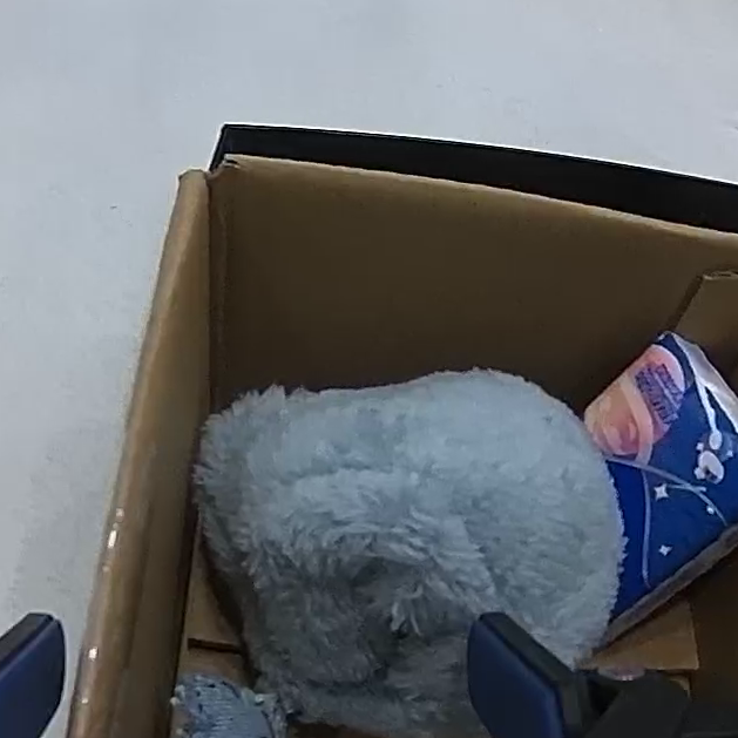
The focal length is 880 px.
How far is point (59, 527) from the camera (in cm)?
25.0
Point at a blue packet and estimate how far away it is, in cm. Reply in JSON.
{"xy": [694, 467], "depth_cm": 18.1}
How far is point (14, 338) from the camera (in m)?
0.291
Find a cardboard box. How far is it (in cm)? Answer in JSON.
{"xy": [316, 276], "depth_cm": 20.4}
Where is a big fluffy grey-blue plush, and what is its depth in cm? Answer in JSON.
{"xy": [361, 520], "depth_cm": 15.2}
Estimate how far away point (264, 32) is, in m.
0.410
